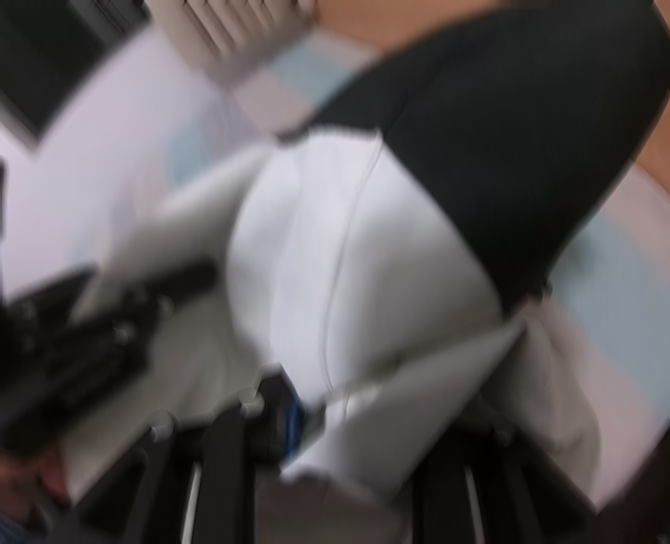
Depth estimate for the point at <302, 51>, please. about 715 mm
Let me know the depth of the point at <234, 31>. about 586 mm
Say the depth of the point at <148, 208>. about 686 mm
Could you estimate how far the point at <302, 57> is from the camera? about 699 mm
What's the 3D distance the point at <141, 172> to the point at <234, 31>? about 528 mm
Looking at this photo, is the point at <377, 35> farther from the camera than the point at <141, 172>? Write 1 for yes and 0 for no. 0
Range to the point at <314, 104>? about 584 mm
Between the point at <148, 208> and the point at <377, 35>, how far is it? about 717 mm
